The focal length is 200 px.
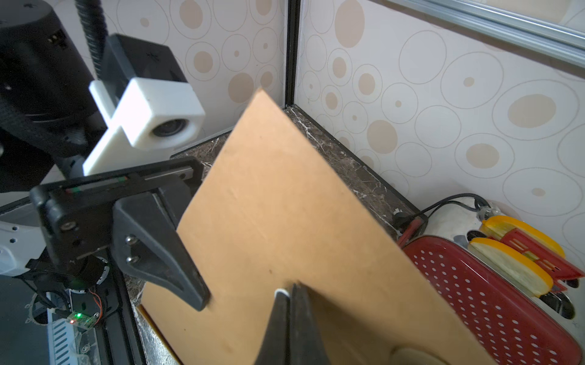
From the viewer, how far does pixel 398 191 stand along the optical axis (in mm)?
681

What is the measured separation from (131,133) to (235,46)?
66.6 centimetres

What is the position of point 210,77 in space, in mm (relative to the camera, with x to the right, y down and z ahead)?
(-260, -312, 655)

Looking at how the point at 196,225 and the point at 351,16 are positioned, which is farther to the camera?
the point at 351,16

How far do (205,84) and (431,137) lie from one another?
0.680 meters

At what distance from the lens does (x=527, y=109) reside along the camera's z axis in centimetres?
37.4

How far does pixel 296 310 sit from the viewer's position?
77 millimetres

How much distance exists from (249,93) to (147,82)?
74.5 cm

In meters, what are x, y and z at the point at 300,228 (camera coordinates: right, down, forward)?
(0.004, 0.018, 0.083)

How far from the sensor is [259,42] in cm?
68.9

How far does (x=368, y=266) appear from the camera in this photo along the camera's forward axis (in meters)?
0.082

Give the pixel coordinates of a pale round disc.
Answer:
[412,356]

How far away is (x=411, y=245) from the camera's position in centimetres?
41.6

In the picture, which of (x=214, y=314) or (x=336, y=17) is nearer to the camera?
(x=214, y=314)

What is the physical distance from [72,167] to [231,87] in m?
0.642

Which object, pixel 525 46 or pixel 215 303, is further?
pixel 525 46

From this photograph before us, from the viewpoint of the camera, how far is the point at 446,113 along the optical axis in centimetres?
48.0

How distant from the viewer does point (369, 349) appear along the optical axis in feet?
0.304

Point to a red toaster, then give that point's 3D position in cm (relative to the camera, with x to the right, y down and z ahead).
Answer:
(491, 291), at (31.5, 16.2, 32.2)
